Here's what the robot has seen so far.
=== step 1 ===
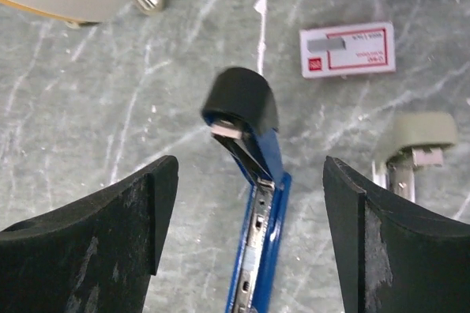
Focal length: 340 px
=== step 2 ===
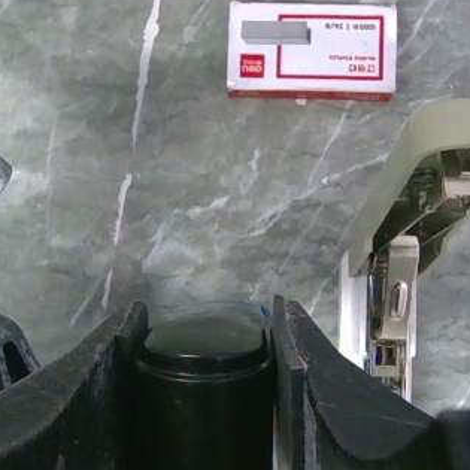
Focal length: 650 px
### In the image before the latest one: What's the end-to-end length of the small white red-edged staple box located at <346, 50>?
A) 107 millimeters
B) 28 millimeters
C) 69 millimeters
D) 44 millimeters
C)

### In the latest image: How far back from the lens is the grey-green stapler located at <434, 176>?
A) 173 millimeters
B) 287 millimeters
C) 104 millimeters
A)

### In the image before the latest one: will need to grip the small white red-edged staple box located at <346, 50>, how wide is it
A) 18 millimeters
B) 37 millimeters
B)

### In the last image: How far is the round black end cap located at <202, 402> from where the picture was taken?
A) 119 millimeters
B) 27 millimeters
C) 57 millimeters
A)

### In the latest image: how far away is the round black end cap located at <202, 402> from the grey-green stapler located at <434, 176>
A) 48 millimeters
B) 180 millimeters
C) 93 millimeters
C)

